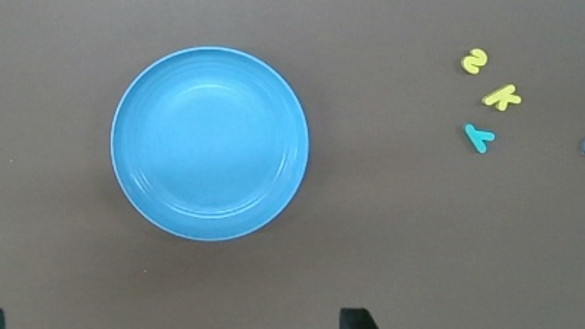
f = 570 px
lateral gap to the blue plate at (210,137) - 1.0 cm to the right
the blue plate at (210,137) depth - 58.2 cm
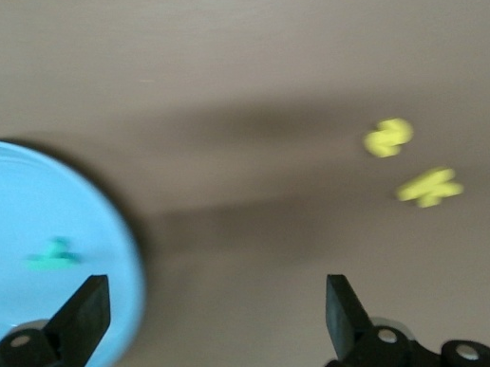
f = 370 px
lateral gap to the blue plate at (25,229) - 14.5 cm to the left
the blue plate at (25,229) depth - 26.1 cm
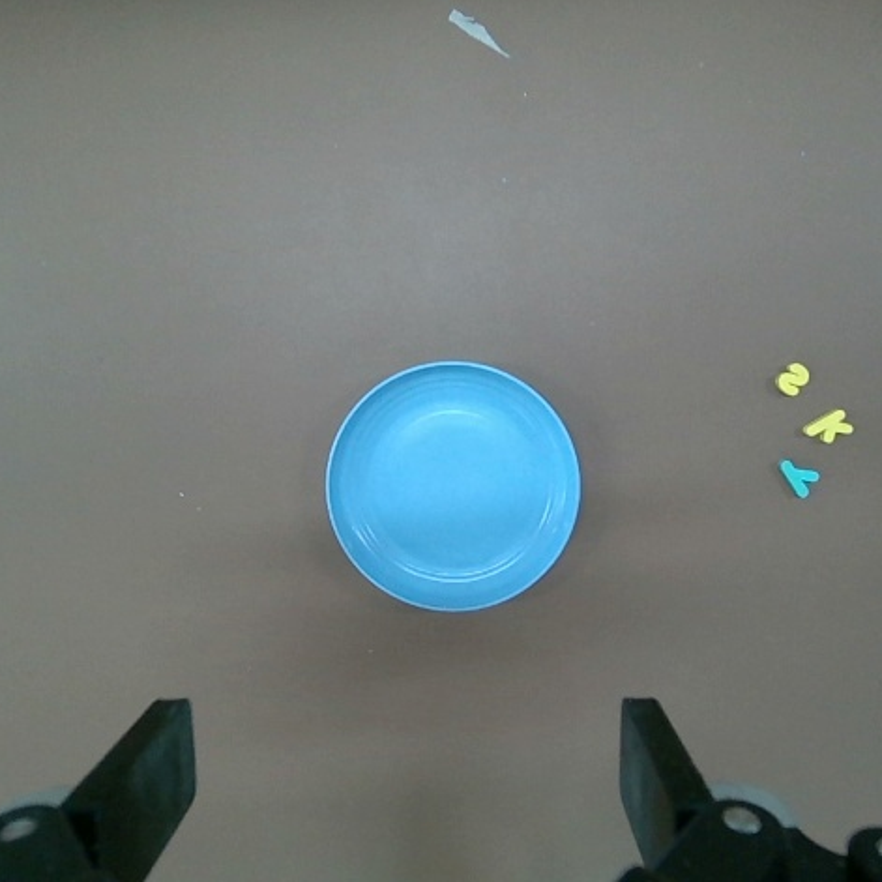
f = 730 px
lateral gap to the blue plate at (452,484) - 0.7 cm to the right
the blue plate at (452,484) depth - 58.3 cm
